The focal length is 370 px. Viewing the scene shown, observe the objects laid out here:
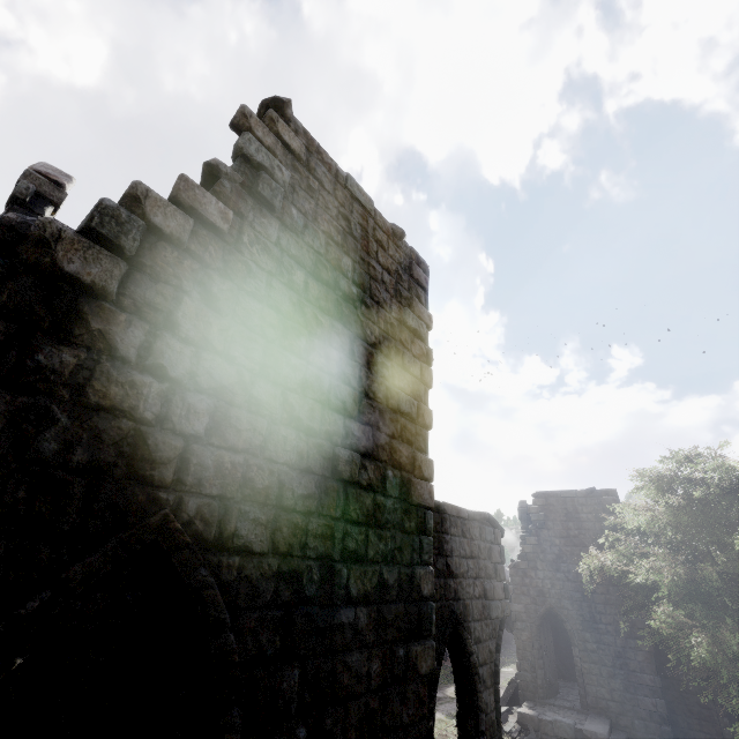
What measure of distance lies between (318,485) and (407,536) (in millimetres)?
1845

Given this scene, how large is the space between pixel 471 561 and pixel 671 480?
33.3ft

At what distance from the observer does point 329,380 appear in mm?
4680

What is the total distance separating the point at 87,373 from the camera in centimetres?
266

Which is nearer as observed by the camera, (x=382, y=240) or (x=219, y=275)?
(x=219, y=275)

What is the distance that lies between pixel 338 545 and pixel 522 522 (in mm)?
24908

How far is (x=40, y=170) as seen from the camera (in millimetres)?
6250

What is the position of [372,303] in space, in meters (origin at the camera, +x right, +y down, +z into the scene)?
(0.05, -1.06, 5.91)

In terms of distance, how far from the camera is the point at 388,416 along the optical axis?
18.1ft

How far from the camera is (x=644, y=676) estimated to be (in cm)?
1633

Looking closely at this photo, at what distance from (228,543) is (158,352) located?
5.65ft

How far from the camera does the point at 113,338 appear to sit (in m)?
2.85

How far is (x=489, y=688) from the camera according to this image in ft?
26.3

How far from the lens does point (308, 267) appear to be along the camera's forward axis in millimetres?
4887

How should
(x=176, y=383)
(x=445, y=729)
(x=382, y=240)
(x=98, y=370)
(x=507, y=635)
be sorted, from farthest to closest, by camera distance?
(x=507, y=635) → (x=445, y=729) → (x=382, y=240) → (x=176, y=383) → (x=98, y=370)

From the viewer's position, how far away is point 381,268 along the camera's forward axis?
6414 millimetres

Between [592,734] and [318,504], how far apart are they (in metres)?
19.6

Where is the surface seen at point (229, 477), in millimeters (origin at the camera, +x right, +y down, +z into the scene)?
(-1261, 970, 3320)

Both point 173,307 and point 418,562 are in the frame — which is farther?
point 418,562

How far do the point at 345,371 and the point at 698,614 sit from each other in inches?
489

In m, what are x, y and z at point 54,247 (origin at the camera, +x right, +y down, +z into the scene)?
(-2.24, -0.87, 2.63)

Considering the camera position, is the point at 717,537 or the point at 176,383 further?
the point at 717,537

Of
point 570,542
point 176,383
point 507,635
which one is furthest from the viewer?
point 507,635
